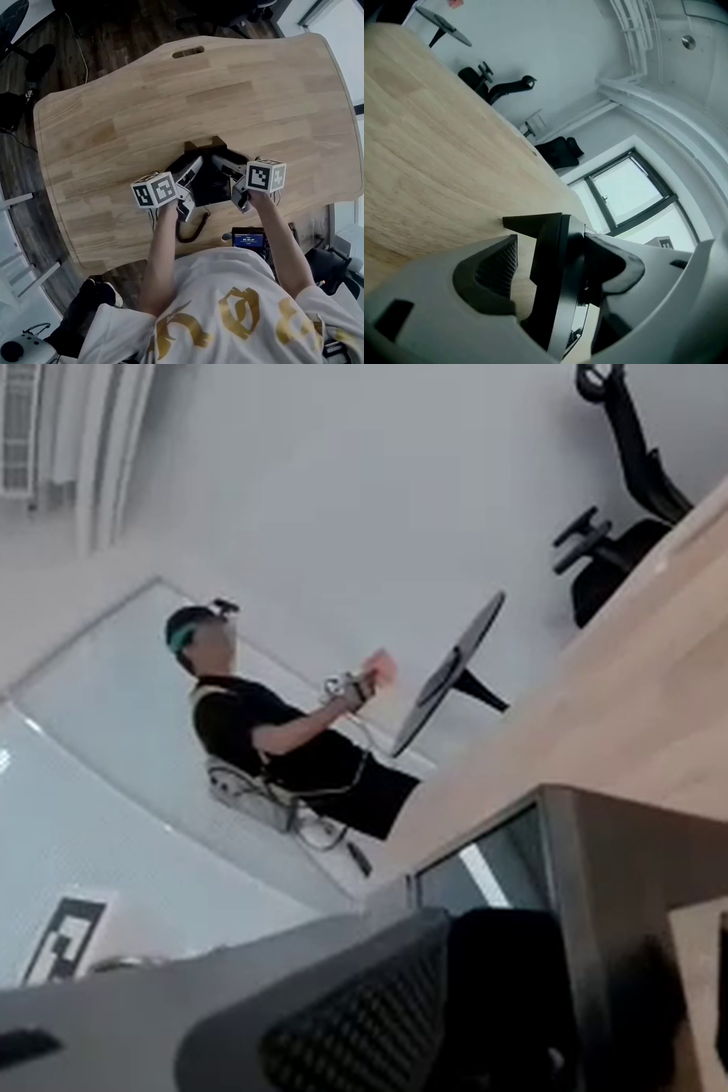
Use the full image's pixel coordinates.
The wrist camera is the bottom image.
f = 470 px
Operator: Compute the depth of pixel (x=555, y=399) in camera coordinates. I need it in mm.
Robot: 1548 millimeters.
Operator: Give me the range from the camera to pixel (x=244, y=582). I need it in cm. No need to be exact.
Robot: It's roughly 289 centimeters from the lens.
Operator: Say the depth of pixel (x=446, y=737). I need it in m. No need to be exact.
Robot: 2.89 meters from the camera.
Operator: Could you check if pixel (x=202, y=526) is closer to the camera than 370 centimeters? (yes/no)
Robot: Yes.
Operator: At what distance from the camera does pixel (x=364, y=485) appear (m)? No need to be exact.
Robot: About 2.17 meters from the camera.
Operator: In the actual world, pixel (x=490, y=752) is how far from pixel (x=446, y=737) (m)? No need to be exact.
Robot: Close to 2.36 meters.
